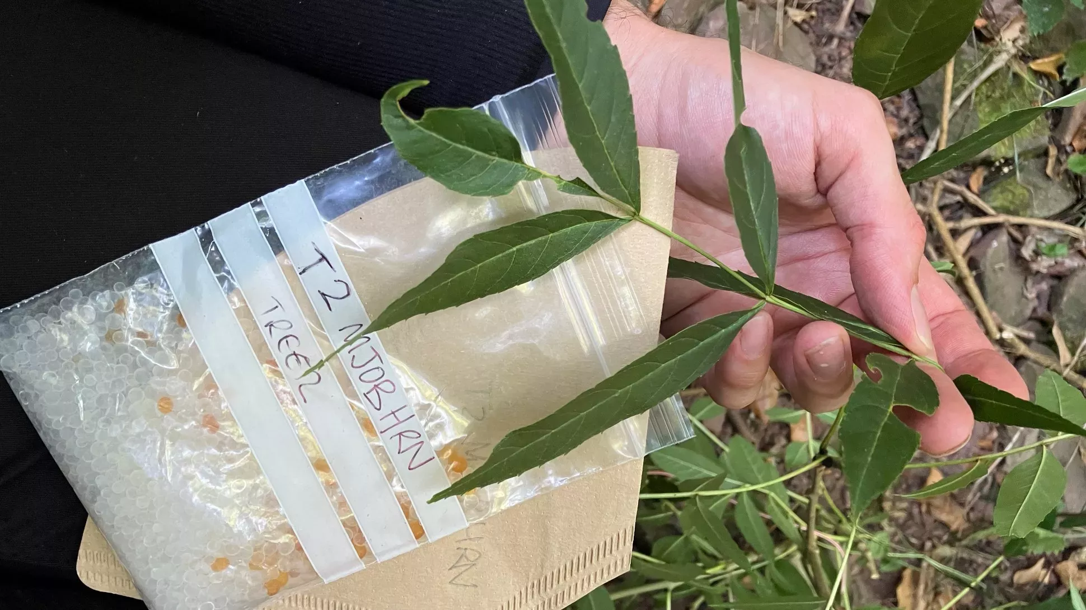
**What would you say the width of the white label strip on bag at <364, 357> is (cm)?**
The white label strip on bag at <364, 357>: about 1.1 cm.

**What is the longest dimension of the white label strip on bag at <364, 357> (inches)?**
Looks like 3.8 in.

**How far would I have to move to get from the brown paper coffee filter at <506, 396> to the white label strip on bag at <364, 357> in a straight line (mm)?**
37 mm

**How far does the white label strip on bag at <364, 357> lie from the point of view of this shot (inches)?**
7.5 in from the camera.

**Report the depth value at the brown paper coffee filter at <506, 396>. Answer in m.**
Looks like 0.193 m.

